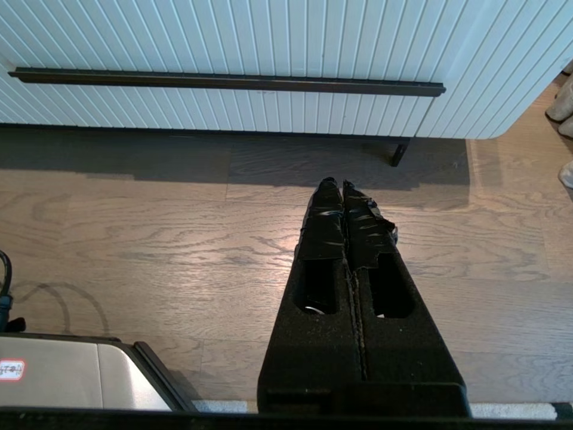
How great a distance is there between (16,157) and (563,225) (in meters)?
1.11

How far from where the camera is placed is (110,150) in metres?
0.81

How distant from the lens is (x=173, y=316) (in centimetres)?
69.1

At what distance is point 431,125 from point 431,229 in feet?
0.69

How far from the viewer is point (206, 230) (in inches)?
29.21

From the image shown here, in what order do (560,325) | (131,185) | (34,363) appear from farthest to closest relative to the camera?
(131,185)
(560,325)
(34,363)

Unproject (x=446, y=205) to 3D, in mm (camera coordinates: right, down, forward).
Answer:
(312, -18, 737)

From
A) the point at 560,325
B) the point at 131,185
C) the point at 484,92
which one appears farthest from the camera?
the point at 131,185

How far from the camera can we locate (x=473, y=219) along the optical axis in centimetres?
72.6

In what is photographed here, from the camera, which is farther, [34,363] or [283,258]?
[283,258]

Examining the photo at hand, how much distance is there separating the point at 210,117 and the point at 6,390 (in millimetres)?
445

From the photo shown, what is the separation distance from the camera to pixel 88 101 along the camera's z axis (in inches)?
24.51

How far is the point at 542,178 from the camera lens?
0.75 m

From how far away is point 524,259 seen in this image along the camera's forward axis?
697 millimetres

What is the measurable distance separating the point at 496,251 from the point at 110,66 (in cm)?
71.1

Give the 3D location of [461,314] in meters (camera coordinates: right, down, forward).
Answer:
(0.312, 0.177, 0.669)

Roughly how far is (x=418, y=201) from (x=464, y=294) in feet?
0.63

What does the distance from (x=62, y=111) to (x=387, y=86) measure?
20.79 inches

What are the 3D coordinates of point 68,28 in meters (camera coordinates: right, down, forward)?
(-0.266, -0.227, 0.481)

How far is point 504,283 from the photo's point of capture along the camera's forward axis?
2.243 feet

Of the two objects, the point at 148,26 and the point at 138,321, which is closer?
the point at 148,26

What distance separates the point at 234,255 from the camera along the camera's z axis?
723 mm
